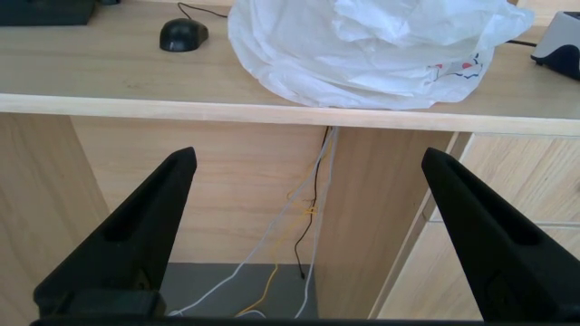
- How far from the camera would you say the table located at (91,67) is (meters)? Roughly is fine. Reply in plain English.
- The camera is separated from the table located at (91,67) by 0.32 meters.
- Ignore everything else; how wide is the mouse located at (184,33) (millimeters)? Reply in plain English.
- The real width of the mouse located at (184,33) is roughly 65 millimeters.
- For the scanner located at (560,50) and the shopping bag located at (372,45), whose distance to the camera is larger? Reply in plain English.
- Ranking the scanner located at (560,50) and the shopping bag located at (372,45) by depth, the farther comes out as the scanner.
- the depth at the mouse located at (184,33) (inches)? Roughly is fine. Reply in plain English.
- The range from the camera to the mouse located at (184,33) is 15 inches.
